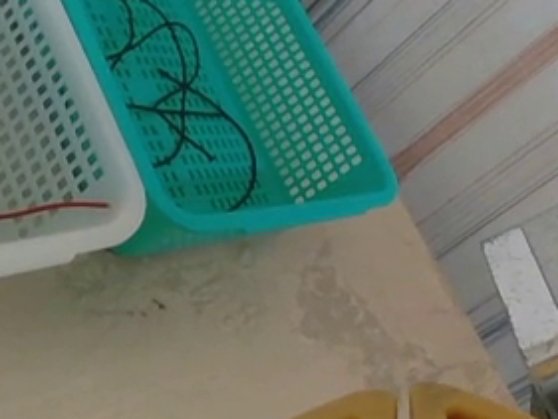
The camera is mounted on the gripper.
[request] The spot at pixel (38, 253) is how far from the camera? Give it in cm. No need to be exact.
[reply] 42
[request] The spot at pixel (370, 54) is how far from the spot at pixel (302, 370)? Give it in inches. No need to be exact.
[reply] 18
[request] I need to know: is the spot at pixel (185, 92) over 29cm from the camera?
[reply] yes
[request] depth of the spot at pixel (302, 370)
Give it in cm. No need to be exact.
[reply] 64
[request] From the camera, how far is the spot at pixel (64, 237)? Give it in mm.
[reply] 432
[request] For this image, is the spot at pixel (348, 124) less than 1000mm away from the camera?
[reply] yes
